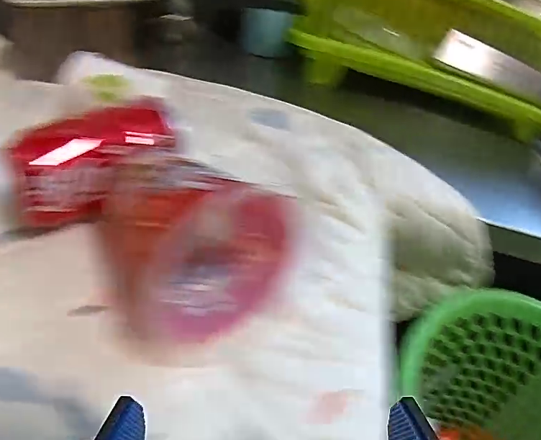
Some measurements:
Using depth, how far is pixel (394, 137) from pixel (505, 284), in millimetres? 195 millimetres or so.
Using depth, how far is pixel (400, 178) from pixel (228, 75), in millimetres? 265 millimetres or so.
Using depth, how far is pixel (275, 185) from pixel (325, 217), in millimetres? 47 millimetres or so.
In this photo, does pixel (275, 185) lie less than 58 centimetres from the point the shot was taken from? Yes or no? yes
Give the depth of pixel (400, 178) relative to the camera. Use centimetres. About 37.2 centimetres from the camera.
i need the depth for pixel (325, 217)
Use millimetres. Around 308 millimetres.
